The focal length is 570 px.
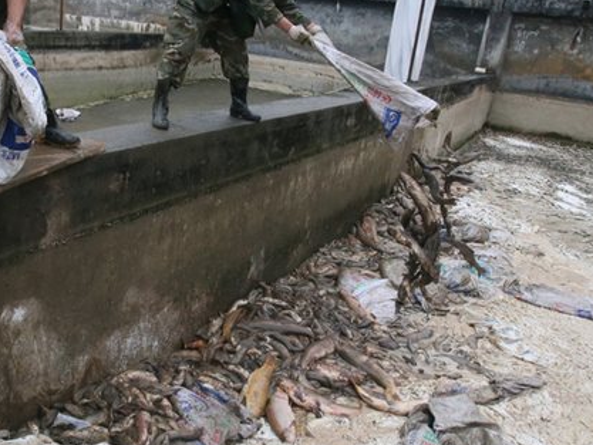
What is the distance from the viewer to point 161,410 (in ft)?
9.30

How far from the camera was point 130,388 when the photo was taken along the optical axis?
2.93 m

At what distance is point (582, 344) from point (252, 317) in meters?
2.38

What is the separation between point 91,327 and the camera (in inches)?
112

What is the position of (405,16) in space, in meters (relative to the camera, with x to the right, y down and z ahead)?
(1.92, -3.79, 10.75)

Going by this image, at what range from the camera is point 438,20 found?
12.7 metres

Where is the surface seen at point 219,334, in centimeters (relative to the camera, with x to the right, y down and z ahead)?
(-52, 73, 369)

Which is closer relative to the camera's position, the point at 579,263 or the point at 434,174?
the point at 579,263

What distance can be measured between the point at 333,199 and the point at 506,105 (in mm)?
8322

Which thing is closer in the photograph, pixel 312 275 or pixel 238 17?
pixel 238 17

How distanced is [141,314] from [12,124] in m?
1.45

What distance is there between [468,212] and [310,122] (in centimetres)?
306

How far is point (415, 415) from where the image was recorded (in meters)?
3.27

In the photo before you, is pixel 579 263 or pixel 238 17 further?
pixel 579 263

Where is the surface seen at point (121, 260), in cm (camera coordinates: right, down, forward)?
(-94, 20, 292)

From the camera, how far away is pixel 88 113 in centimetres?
826

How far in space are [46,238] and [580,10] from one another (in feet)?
38.7

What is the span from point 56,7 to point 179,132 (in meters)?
14.5

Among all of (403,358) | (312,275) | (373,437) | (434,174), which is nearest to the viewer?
(373,437)

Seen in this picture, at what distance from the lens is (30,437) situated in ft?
7.88

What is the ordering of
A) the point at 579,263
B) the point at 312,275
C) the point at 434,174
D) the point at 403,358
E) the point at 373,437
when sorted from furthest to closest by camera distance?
the point at 434,174, the point at 579,263, the point at 312,275, the point at 403,358, the point at 373,437

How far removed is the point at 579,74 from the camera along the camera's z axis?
1191 centimetres

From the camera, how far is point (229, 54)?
4.13 meters
